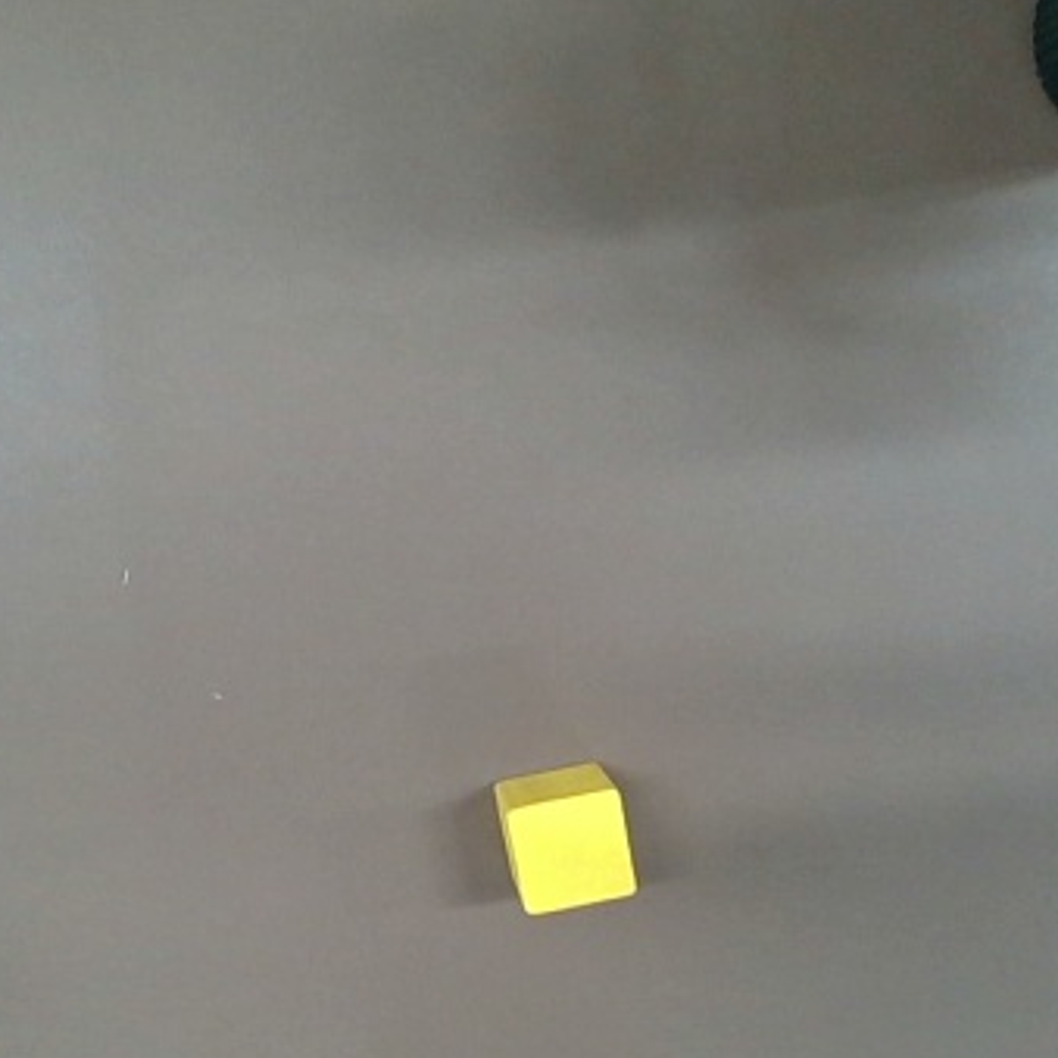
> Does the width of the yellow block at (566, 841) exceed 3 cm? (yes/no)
yes
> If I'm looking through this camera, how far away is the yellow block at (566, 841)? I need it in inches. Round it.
21 in
